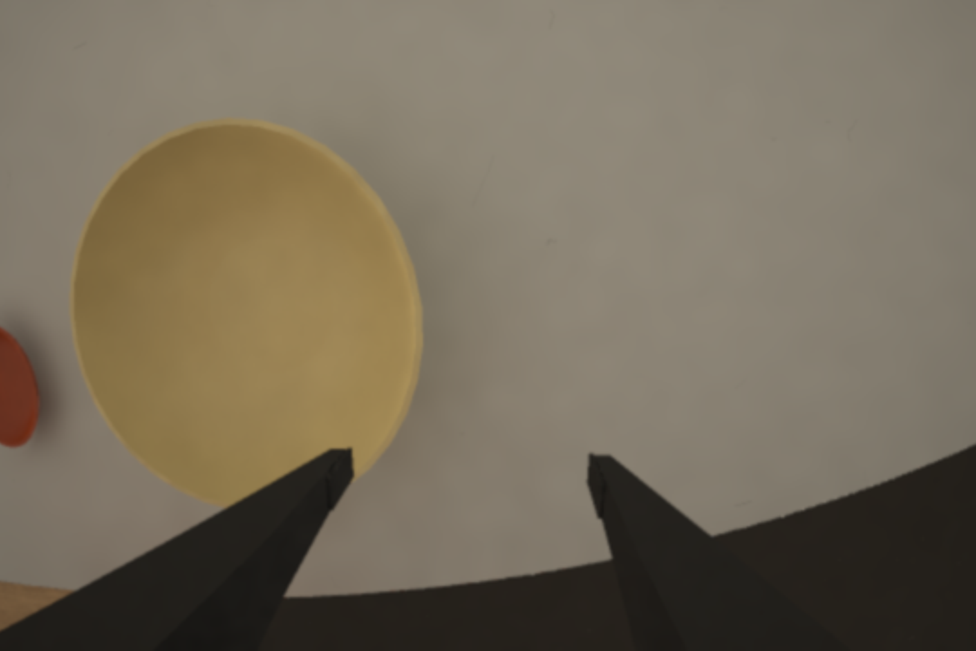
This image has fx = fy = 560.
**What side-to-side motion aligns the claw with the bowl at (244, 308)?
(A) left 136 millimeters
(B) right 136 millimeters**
A

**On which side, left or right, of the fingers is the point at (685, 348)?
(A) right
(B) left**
A

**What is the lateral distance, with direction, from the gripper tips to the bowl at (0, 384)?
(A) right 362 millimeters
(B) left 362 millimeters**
B

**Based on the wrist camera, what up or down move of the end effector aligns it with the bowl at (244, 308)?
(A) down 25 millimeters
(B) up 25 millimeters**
B

